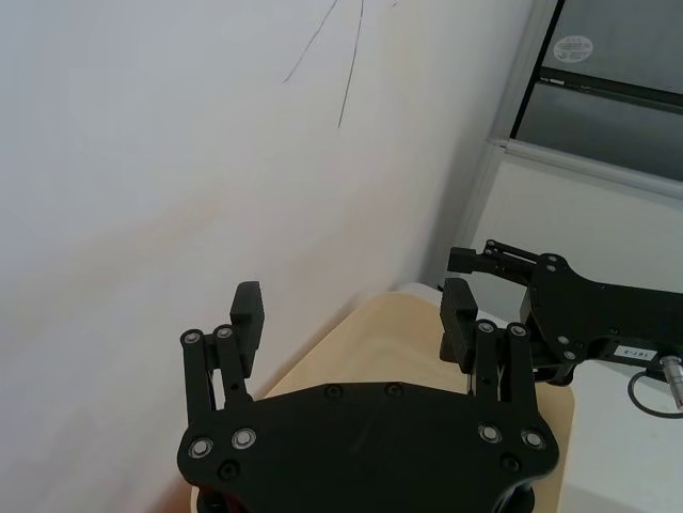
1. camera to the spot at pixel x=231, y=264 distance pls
11.3 in
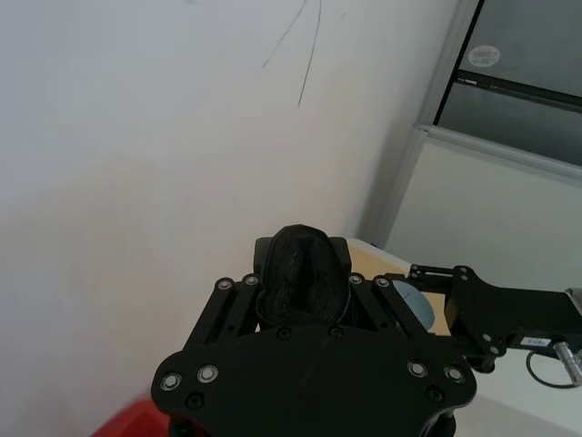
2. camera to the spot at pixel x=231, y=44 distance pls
10.3 in
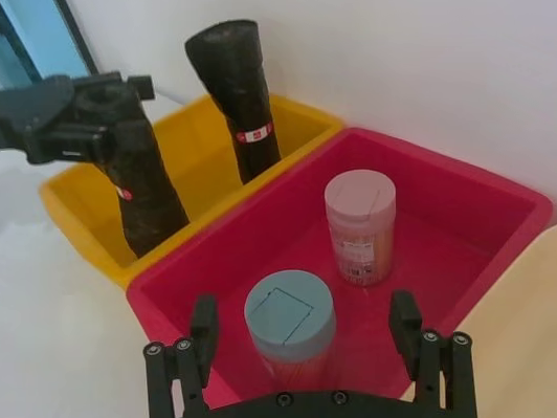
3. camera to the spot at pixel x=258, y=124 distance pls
14.6 in
